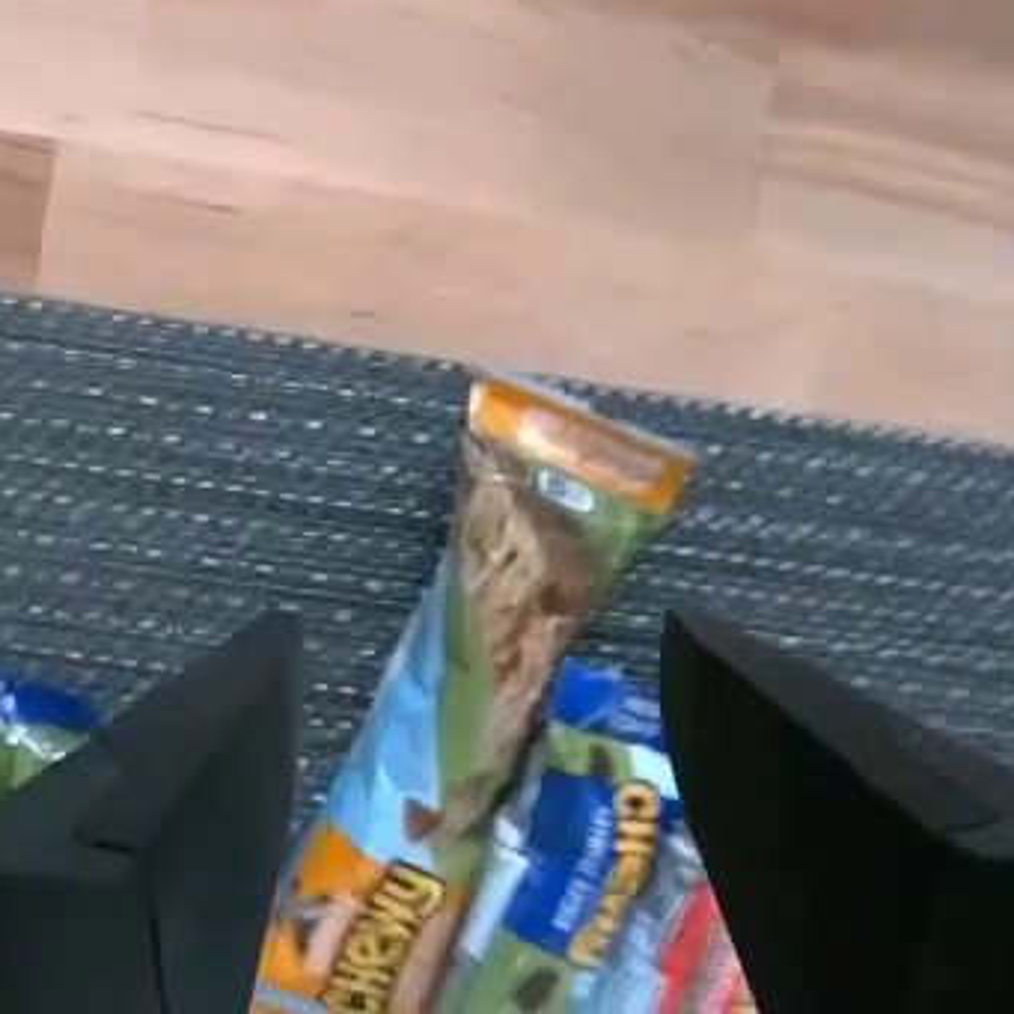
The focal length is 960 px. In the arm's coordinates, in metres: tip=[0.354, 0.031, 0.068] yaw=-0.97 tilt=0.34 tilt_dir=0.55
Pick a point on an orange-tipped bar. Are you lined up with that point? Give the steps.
Orange-tipped bar: at (530, 581)
Where the gripper would land: (434, 568)
Gap right in the picture ≈ 0.018 m
Gap up in the picture ≈ -0.002 m
Picture right, in the arm's axes = (cos(yaw), sin(yaw)) = (cos(-0.97), sin(-0.97)) = (0.565, -0.825)
Picture up, in the arm's axes = (-sin(yaw), cos(yaw)) = (0.825, 0.565)
Move = gap right × picture right + gap up × picture up = 0.018 × (0.565, -0.825) + (-0.002) × (0.825, 0.565) = (0.009, -0.016) m
Target = tip + move = (0.354, 0.031) + (0.009, -0.016) = (0.363, 0.015) m
Distance to move = √(0.009² + (-0.016)²) = 0.018 m
Lined up (within 0.02 m)? 0.018 < 0.02, so yes
